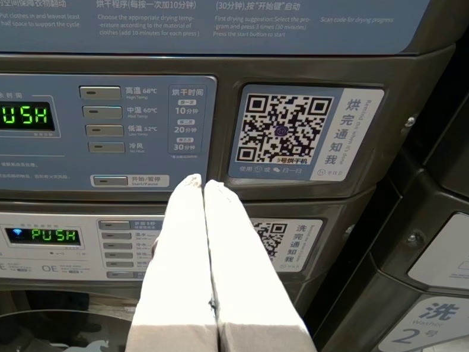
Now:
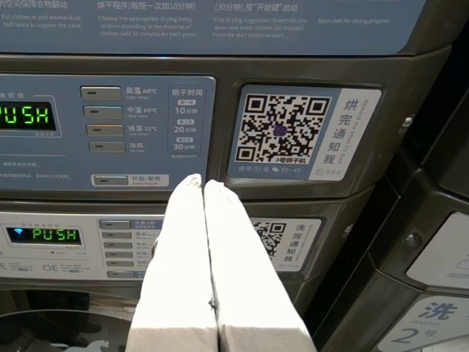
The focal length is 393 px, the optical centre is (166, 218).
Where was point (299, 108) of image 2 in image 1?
[301, 108]
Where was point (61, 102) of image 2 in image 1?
[60, 102]
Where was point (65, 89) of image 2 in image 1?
[64, 89]
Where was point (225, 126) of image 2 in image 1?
[225, 126]
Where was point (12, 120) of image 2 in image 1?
[11, 120]
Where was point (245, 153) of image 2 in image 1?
[246, 153]
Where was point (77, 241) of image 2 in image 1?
[77, 241]
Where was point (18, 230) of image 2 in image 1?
[17, 231]
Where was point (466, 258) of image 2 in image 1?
[468, 259]
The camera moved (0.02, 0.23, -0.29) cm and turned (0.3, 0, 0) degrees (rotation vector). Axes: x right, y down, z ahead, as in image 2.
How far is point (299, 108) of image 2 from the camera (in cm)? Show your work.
Match in image 1: (301, 108)
Lens distortion: small
Corrected for the turn = (301, 108) rotated by (-0.3, 0, 0) degrees = (301, 110)
Shift in x = 301 - 299 = 2 px, too small to triangulate
Depth ≈ 28.0 cm
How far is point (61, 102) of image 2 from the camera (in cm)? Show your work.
Match in image 1: (60, 102)
Lens distortion: small
Corrected for the turn = (60, 102) rotated by (-0.3, 0, 0) degrees = (60, 104)
Shift in y = 104 - 102 = 2 px, too small to triangulate
Depth ≈ 26.7 cm
